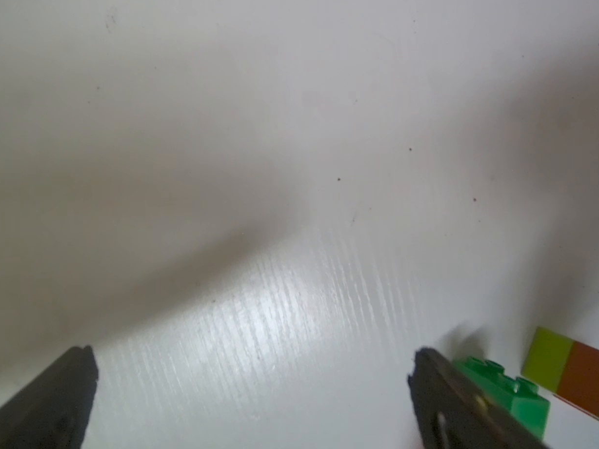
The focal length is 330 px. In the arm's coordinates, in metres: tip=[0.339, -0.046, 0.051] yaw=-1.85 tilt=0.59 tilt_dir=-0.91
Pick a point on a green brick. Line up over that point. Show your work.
Green brick: at (549, 352)
Going straight down, the gripper lands at: (218, 313)
Error right in the picture ≈ 0.205 m
Error up in the picture ≈ -0.050 m
Picture right, in the arm's axes = (cos(yaw), sin(yaw)) = (cos(-1.85), sin(-1.85)) = (-0.276, -0.961)
Picture up, in the arm's axes = (-sin(yaw), cos(yaw)) = (0.961, -0.276)
Move = error right × picture right + error up × picture up = 0.205 × (-0.276, -0.961) + (-0.050) × (0.961, -0.276) = (-0.105, -0.183) m
Goal = tip + move = (0.339, -0.046) + (-0.105, -0.183) = (0.234, -0.229) m
Length of the move = √((-0.105)² + (-0.183)²) = 0.211 m
Lined up before the move (within 0.02 m)? 0.211 ≥ 0.02, so no
